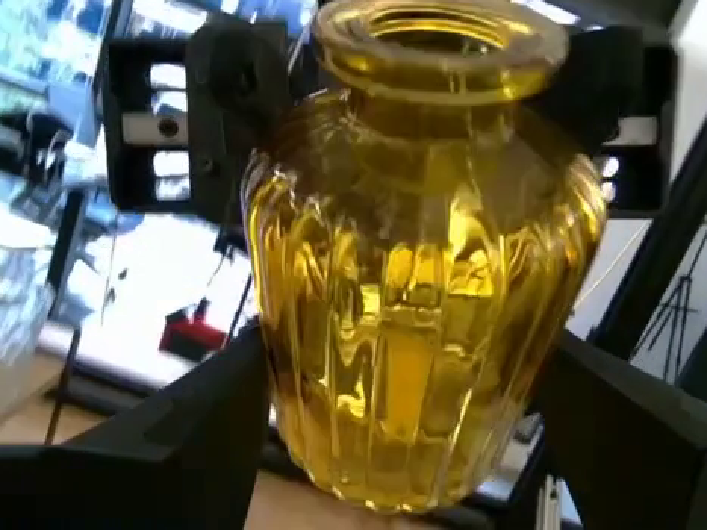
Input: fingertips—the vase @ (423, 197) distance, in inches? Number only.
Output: 1.9
